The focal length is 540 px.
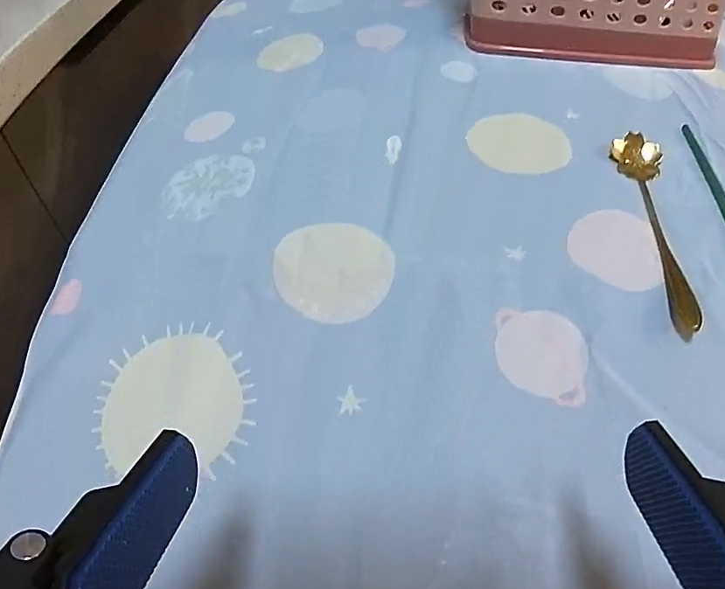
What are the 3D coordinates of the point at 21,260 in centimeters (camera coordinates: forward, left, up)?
(37.0, 27.5, 2.4)

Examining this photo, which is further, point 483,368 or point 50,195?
point 50,195

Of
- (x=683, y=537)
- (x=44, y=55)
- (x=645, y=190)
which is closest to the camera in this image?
(x=683, y=537)

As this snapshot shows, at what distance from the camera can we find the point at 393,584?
0.473 ft

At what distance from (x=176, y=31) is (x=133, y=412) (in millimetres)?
574

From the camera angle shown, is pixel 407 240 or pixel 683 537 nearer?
pixel 683 537

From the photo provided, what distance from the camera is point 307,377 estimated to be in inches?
7.50

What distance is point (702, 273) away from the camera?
19.5cm

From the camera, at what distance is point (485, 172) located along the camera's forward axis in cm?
24.4

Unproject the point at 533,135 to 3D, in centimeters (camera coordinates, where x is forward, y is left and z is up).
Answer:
(25.9, -8.8, 8.2)

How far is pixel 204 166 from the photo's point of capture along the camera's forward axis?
272 millimetres

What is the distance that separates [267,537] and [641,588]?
0.385 feet

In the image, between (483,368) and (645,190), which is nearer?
(483,368)

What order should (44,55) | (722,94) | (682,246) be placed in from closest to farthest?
(682,246)
(722,94)
(44,55)

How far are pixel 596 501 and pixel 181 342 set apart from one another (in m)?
0.162

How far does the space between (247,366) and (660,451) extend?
5.71 inches

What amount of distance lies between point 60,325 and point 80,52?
1.069ft

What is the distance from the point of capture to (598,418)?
167mm

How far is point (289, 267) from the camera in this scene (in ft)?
0.729

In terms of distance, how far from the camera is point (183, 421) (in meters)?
0.185

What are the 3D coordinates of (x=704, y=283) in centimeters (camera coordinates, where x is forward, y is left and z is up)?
(19.2, -14.2, 0.3)

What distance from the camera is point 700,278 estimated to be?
7.63 inches

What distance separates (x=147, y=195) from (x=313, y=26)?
193mm
